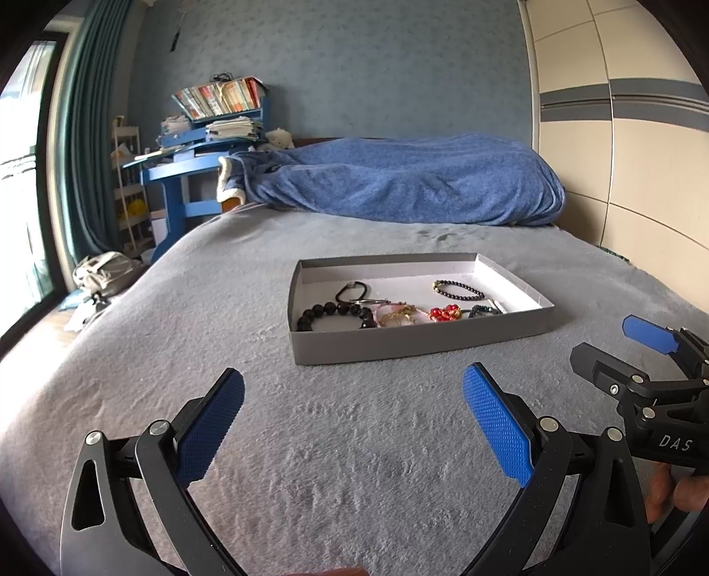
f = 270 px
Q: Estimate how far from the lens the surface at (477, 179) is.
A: 35.7 inches.
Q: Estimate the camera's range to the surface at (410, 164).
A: 40.0 inches.
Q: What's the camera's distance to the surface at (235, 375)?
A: 3.9 inches.
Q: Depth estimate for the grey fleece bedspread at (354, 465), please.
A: 5.7 inches.
